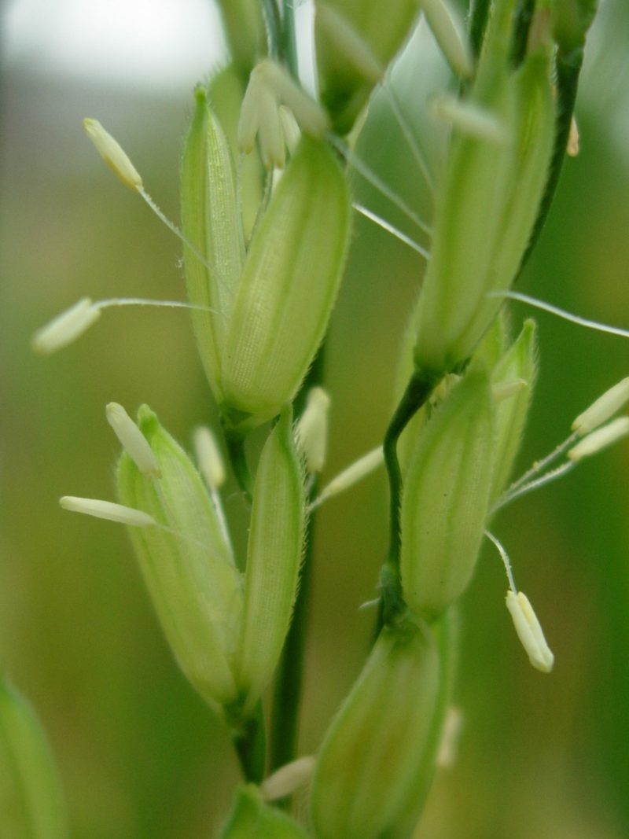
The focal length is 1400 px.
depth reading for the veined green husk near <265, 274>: 1.3 in
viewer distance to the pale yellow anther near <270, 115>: 1.3 in
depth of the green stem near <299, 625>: 1.4 in
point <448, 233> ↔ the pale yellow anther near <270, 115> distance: 0.2 in
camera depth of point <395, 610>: 1.3 in
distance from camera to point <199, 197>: 1.3 in
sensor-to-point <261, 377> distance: 1.3 in
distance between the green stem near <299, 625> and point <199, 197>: 0.4 in
